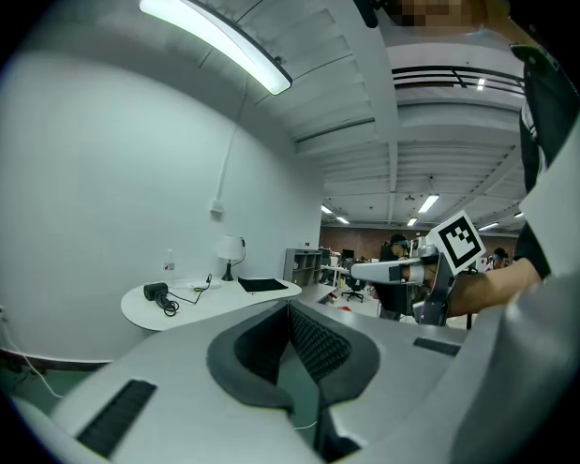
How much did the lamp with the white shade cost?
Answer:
The photo can't show what the lamp cost, so I can't tell.
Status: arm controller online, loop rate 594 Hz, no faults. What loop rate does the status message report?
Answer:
594 Hz
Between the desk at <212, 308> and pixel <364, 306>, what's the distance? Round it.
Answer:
363 centimeters
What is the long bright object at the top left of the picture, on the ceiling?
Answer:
It is a ceiling light.
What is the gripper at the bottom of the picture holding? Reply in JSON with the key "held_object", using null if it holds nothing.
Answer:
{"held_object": null}
